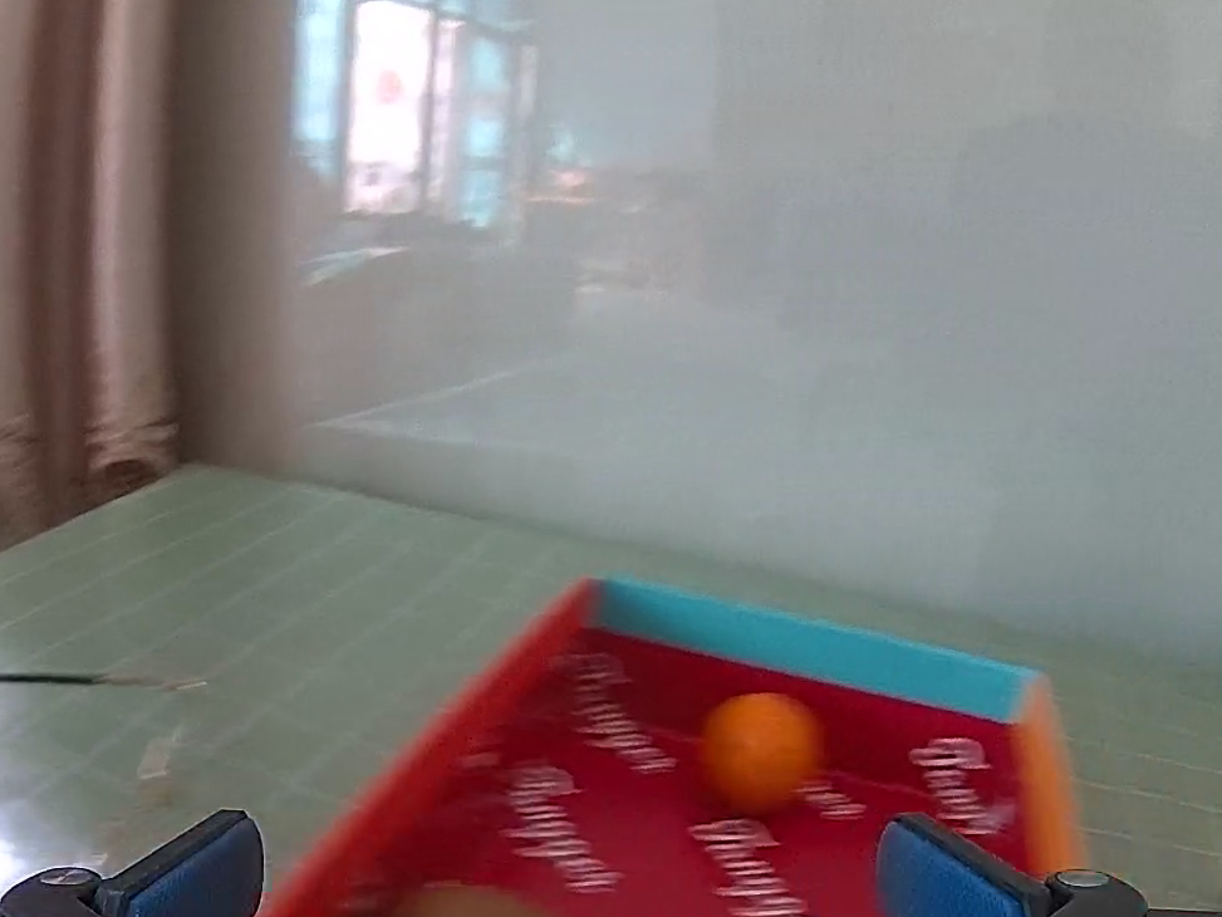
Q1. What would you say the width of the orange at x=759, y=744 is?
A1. roughly 1.6 inches

